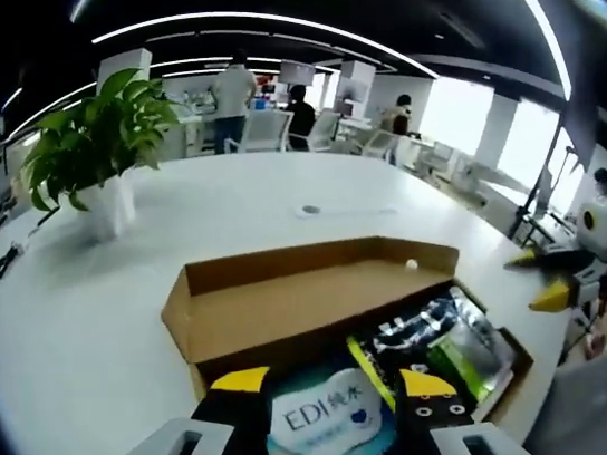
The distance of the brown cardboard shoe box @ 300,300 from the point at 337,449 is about 14.9 centimeters.
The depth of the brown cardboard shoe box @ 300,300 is 23.0 centimeters.
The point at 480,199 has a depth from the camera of 347.5 centimeters.
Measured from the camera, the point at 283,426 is 13.8 centimeters away.
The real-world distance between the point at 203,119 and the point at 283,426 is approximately 295.4 centimeters.
